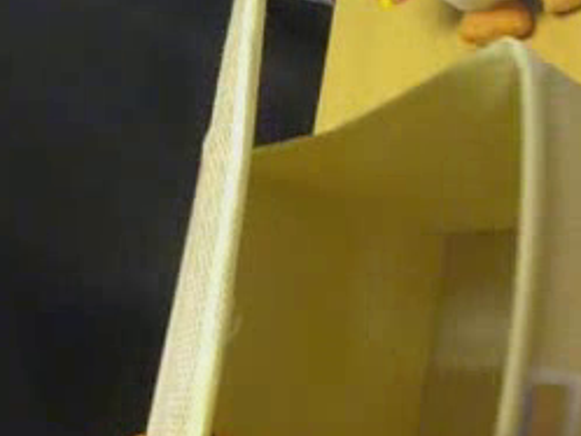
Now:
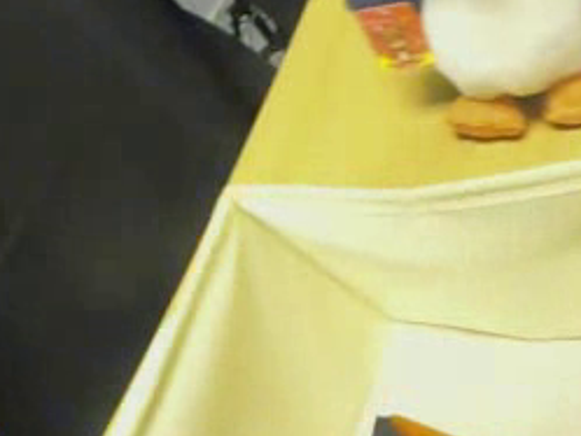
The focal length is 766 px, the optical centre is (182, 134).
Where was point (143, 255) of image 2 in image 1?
hidden
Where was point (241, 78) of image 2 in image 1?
hidden
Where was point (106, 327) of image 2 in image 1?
hidden
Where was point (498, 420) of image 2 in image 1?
hidden
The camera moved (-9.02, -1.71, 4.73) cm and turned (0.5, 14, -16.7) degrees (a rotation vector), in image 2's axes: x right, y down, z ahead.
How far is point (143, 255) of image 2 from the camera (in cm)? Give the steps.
Same point in image 1: hidden, so can't triangulate
Depth by eye ≈ 103.4 cm
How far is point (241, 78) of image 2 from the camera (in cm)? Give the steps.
Same point in image 1: hidden, so can't triangulate
Depth by eye ≈ 113.7 cm
